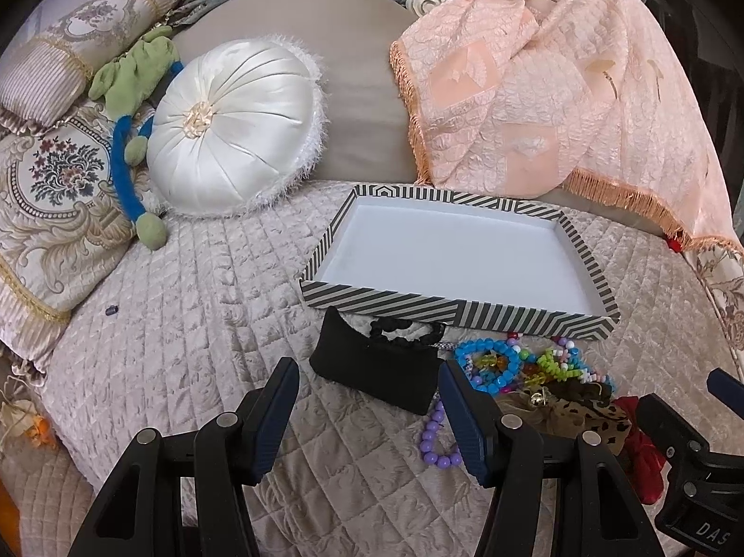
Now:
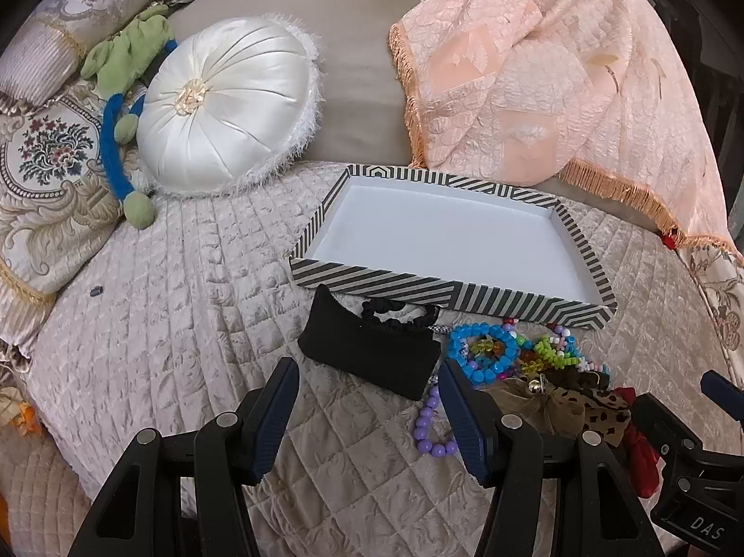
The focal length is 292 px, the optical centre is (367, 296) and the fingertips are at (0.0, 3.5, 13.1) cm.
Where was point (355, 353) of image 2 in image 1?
[363, 371]
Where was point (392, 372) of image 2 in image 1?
[398, 388]
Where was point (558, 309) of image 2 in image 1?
[561, 322]
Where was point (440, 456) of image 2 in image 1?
[445, 467]
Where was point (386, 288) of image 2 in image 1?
[393, 308]
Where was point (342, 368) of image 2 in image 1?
[351, 385]
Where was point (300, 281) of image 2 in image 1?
[310, 302]
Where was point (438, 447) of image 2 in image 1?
[444, 458]
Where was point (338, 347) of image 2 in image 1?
[348, 365]
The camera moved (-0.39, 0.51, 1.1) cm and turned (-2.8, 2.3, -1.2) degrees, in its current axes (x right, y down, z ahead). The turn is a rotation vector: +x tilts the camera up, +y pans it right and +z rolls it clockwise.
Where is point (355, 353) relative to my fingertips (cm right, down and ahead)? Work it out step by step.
Same point in image 1: (363, 371)
Lens distortion: small
Without the rotation = (363, 371) rotated by (2.8, -2.3, 1.2) degrees = (350, 356)
Disparity in x = 350 - 355 = -5 px, too small to triangulate
Depth: about 20.2 cm
Right of the camera = (x - centre x) * depth / focal length = (355 - 367) * 20.2 / 292 = -0.8 cm
Down from the camera = (y - centre y) * depth / focal length = (353 - 296) * 20.2 / 292 = 3.9 cm
From the fingertips = (right, down, depth) - fingertips = (-0.8, 3.9, 20.2) - (0.0, 3.5, 13.1) = (-0.8, 0.4, 7.1) cm
Between the fingers? no
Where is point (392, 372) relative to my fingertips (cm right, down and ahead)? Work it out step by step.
Same point in image 1: (398, 388)
Lens distortion: small
Without the rotation = (398, 388) rotated by (2.8, -2.3, 1.2) degrees = (384, 373)
Disparity in x = 384 - 392 = -8 px, too small to triangulate
Depth: about 19.5 cm
Right of the camera = (x - centre x) * depth / focal length = (392 - 367) * 19.5 / 292 = 1.7 cm
Down from the camera = (y - centre y) * depth / focal length = (372 - 296) * 19.5 / 292 = 5.1 cm
From the fingertips = (right, down, depth) - fingertips = (1.7, 5.1, 19.5) - (0.0, 3.5, 13.1) = (1.7, 1.6, 6.4) cm
Between the fingers? no
